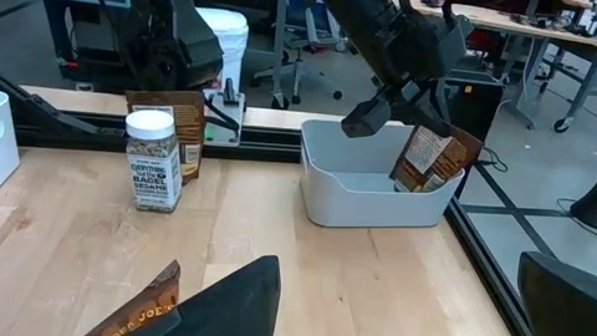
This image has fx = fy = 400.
- Viewing this photo upside down, on which side of the white-lidded jar located at (152,146) does the brown packet located at (434,157) appear: left or right?
- left
- Suppose the white-lidded jar located at (152,146) gets towed away from the brown packet located at (434,157). Which side of the white-lidded jar located at (152,146) is at the front, right or left?
- left
